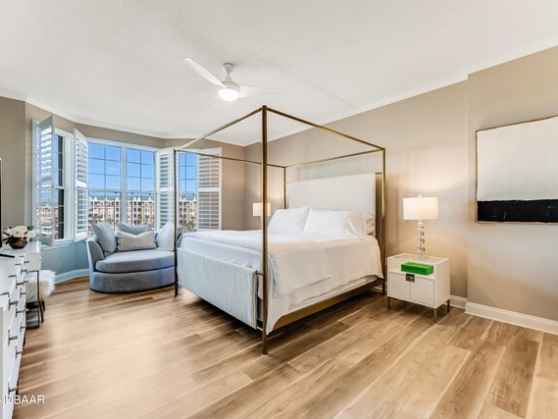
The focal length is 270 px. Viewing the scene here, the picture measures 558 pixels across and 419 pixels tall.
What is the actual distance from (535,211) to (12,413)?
4.21m

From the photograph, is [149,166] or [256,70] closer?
[256,70]

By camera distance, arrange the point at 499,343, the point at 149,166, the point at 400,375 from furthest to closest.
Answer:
the point at 149,166 → the point at 499,343 → the point at 400,375

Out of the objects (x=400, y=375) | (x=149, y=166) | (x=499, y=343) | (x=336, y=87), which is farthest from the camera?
(x=149, y=166)

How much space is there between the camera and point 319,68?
9.67 feet

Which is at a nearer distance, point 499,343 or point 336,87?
point 499,343

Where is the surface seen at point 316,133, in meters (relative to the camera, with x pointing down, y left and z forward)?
(-1.35, -0.67, 4.83)

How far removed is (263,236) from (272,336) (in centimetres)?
101

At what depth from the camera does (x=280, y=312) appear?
2.34 metres

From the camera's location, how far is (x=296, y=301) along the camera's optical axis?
8.07 feet

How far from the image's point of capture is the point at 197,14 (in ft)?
6.95

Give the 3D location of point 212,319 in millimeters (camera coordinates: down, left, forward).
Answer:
(1181, 715, 2892)

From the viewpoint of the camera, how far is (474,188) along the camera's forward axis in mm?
2991

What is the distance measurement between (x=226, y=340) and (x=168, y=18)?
2.76 metres

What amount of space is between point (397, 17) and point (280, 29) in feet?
3.12

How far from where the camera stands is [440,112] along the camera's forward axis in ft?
10.8

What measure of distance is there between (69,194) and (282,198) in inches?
145

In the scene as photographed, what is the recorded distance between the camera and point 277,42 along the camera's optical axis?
248 centimetres

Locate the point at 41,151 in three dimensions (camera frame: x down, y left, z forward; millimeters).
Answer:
(-787, 3234, 3678)

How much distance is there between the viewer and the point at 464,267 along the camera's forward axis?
3.14 m

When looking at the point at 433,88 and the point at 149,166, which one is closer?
the point at 433,88

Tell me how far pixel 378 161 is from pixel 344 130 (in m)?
0.84

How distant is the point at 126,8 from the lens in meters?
2.06
